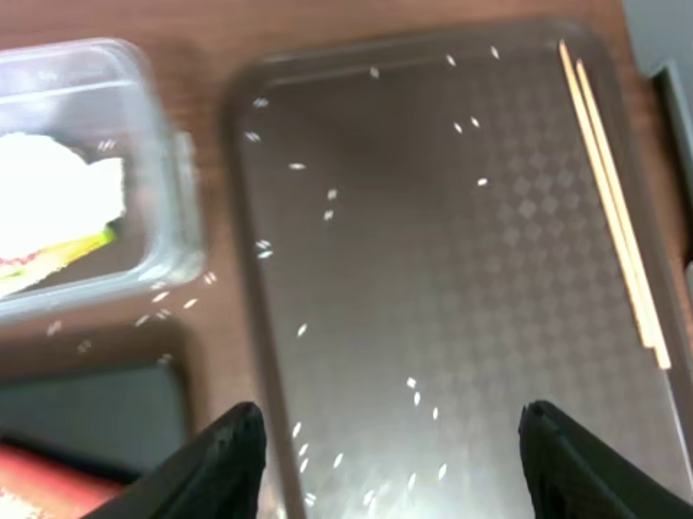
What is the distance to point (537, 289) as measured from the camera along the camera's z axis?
328 mm

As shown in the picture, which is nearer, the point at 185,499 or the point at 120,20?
the point at 185,499

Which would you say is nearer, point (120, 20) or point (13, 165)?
point (13, 165)

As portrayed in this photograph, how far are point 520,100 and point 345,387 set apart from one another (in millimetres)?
250

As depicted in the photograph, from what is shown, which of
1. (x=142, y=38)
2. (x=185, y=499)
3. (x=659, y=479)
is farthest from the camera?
(x=142, y=38)

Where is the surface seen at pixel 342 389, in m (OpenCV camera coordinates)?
(-0.002, 0.090, 0.324)

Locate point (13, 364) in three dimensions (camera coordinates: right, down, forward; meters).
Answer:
(-0.220, 0.070, 0.333)

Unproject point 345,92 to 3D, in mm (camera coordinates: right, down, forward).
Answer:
(0, -124, 350)

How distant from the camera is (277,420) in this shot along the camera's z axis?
0.322 m

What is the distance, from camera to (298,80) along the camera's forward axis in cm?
35.2

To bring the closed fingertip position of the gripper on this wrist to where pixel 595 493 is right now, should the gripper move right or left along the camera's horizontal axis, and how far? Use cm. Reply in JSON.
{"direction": "right", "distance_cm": 2.5}

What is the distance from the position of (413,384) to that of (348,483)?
0.259ft

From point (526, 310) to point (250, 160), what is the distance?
22.6 centimetres

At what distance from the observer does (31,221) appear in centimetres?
32.0

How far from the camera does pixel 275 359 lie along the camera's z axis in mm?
328

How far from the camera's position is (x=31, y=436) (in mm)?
326

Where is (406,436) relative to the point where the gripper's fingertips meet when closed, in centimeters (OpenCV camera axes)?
(3.3, 8.8, 22.4)

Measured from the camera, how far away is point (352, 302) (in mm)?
331

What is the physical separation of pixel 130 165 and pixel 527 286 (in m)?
0.292

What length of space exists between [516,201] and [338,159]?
13.4cm

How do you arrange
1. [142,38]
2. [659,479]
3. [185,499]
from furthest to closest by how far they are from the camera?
[142,38]
[659,479]
[185,499]

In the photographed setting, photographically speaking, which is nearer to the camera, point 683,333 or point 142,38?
point 683,333

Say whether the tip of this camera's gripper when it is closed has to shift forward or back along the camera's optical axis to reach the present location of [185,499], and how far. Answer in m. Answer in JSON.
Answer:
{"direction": "back", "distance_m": 0.032}

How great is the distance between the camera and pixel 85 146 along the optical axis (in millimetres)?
340

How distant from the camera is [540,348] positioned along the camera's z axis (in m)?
0.323

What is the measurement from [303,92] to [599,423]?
322mm

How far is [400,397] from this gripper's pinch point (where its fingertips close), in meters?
0.237
